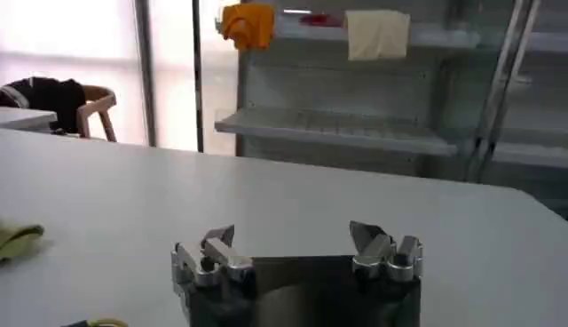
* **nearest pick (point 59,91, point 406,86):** point 406,86
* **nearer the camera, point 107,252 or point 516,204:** point 107,252
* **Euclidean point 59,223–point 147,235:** 11.2 cm
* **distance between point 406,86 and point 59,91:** 187.4 cm
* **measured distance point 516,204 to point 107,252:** 58.2 cm
